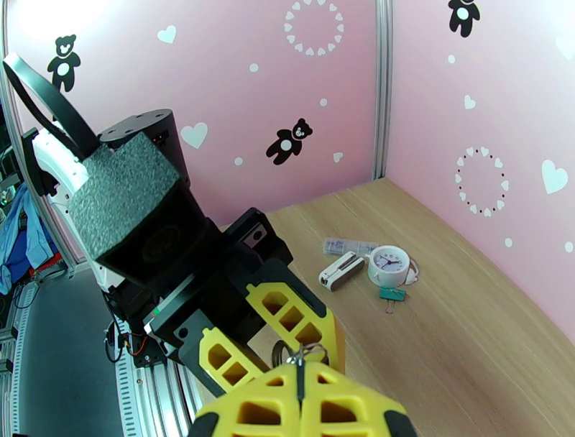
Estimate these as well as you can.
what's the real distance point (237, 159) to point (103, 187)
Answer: Around 28.7 inches
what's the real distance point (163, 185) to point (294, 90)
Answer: Around 29.8 inches
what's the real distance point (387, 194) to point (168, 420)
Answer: Around 31.9 inches
